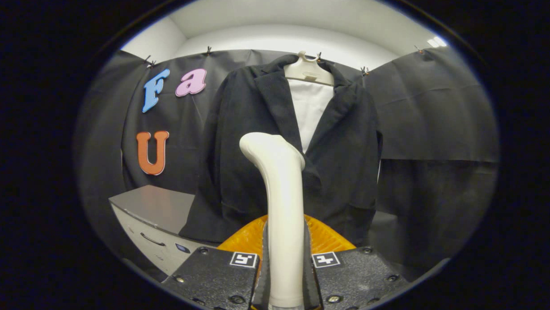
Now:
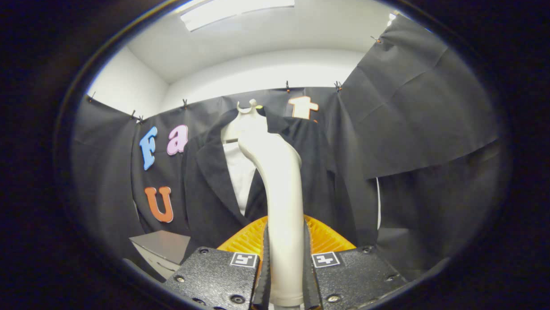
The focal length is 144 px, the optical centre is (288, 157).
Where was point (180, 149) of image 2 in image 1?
[193, 91]
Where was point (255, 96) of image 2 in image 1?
hidden
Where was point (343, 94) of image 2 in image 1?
[368, 79]
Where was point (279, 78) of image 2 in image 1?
[310, 49]
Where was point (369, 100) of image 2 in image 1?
[394, 91]
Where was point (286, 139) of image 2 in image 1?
[352, 93]
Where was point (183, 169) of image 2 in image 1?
[223, 96]
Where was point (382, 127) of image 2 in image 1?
[401, 116]
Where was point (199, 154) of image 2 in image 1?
[260, 81]
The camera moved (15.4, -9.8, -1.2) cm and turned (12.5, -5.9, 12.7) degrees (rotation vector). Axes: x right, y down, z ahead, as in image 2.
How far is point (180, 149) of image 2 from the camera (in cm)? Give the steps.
Match in image 1: (193, 91)
Lens distortion: too large to triangulate
Estimated depth ~ 75.1 cm
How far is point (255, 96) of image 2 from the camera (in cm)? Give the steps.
Match in image 1: hidden, so can't triangulate
Estimated depth ~ 91.2 cm
